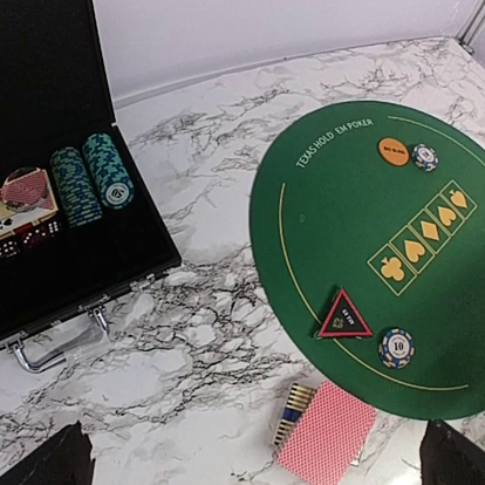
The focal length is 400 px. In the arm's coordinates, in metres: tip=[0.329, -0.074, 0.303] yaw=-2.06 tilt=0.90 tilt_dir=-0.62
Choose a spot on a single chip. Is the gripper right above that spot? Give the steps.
Single chip: at (395, 348)
Where the gripper would land: (209, 433)
Offset right in the picture ≈ 0.203 m
Offset up in the picture ≈ 0.083 m
Picture right, in the arm's axes = (cos(yaw), sin(yaw)) = (cos(-2.06), sin(-2.06)) = (-0.470, -0.883)
Picture up, in the arm's axes = (-sin(yaw), cos(yaw)) = (0.883, -0.470)
Move = offset right × picture right + offset up × picture up = 0.203 × (-0.470, -0.883) + 0.083 × (0.883, -0.470) = (-0.022, -0.218) m
New position = tip + move = (0.329, -0.074) + (-0.022, -0.218) = (0.307, -0.292) m
Distance to move = √((-0.022)² + (-0.218)²) = 0.219 m
Lined up (within 0.02 m)? 0.219 ≥ 0.02, so no
